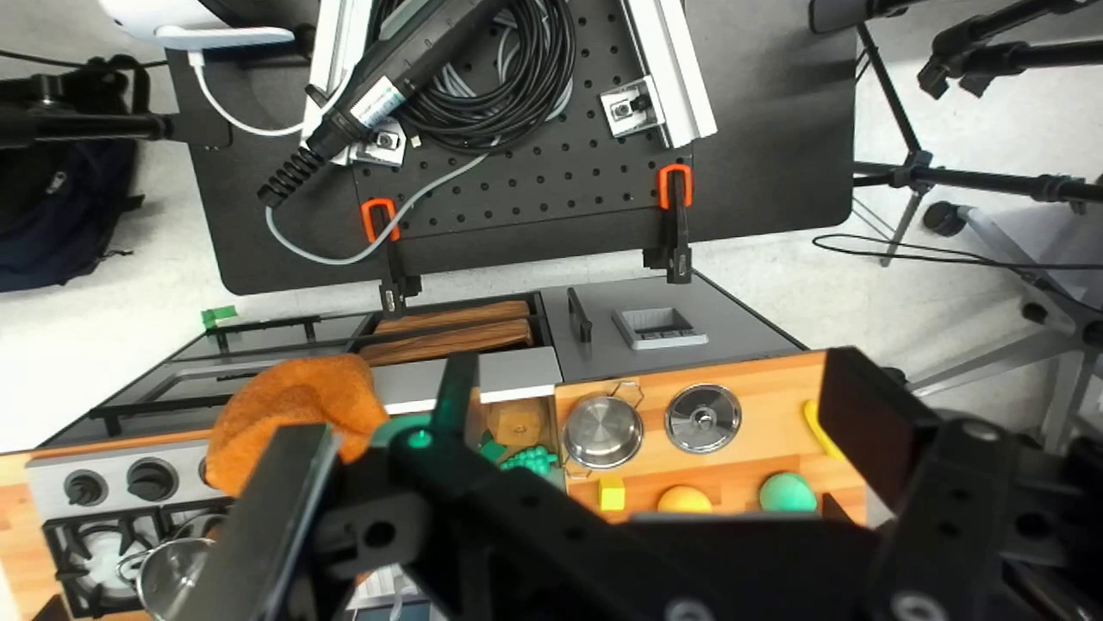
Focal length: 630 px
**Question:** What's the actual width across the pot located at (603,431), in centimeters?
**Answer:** Approximately 9.9 cm.

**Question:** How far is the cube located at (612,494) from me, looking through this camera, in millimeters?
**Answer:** 803 mm.

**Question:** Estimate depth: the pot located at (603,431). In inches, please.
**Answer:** About 31.2 in.

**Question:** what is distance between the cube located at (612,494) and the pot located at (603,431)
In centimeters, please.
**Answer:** About 8.3 cm apart.

